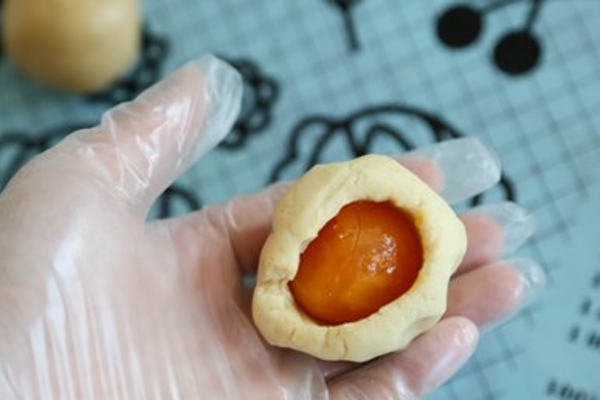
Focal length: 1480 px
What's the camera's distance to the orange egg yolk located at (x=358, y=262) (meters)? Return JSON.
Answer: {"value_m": 0.329}
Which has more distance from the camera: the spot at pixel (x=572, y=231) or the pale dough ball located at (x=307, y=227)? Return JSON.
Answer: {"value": "spot at pixel (x=572, y=231)"}
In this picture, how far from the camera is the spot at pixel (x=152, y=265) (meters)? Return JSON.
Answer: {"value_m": 0.357}
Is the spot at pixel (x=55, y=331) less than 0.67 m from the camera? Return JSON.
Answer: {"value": true}
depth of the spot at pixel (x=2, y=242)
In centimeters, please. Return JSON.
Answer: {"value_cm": 33.6}
